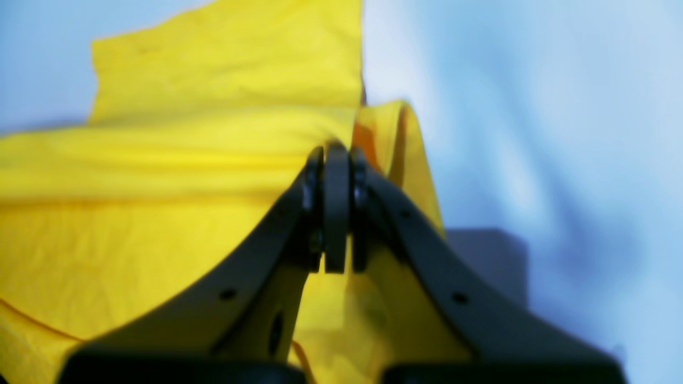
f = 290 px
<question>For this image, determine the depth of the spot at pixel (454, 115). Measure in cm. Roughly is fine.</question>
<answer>The camera is 15 centimeters from the spot at pixel (454, 115).</answer>
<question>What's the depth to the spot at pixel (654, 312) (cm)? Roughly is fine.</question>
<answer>12 centimeters or so.</answer>
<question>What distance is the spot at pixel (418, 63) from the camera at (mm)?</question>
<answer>Estimated at 158 millimeters.</answer>
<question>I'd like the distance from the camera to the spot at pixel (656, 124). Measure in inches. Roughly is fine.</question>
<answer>5 inches from the camera.</answer>
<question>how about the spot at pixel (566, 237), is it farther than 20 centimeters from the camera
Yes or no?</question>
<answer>No.</answer>
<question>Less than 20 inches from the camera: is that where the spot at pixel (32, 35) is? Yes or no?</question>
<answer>Yes.</answer>
